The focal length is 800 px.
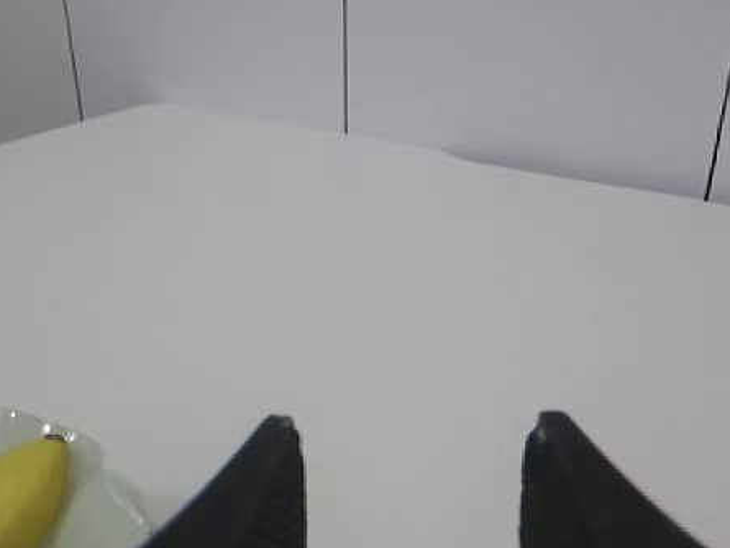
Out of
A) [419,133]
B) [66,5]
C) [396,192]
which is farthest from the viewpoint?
[66,5]

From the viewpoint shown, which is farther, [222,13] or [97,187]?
[222,13]

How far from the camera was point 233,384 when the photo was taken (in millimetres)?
470

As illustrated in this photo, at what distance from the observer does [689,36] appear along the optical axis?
0.734 meters

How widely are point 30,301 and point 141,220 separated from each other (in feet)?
0.510

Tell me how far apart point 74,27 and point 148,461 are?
2.895ft

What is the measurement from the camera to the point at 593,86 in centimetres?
79.9

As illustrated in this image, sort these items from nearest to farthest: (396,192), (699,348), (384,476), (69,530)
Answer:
(69,530) < (384,476) < (699,348) < (396,192)

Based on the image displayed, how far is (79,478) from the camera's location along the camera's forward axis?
32.5cm

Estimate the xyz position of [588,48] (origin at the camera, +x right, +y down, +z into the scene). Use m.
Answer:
(0.222, -0.224, 0.787)

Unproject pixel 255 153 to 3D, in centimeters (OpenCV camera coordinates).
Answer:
(-12.0, -13.2, 88.8)

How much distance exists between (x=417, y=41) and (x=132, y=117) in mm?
376

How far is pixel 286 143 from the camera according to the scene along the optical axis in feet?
3.028

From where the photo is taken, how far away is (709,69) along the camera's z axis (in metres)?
0.736

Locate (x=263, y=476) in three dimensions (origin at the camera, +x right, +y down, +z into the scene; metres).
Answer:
(-0.012, 0.024, 0.096)

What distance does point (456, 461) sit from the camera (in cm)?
40.4

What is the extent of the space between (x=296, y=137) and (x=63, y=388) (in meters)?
0.540

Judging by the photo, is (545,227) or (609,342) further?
(545,227)

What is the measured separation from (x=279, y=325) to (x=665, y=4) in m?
0.483

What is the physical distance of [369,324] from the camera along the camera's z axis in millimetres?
537

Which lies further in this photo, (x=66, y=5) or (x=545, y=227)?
(x=66, y=5)

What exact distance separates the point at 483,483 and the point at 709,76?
52.4 cm

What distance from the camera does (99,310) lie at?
0.554 meters
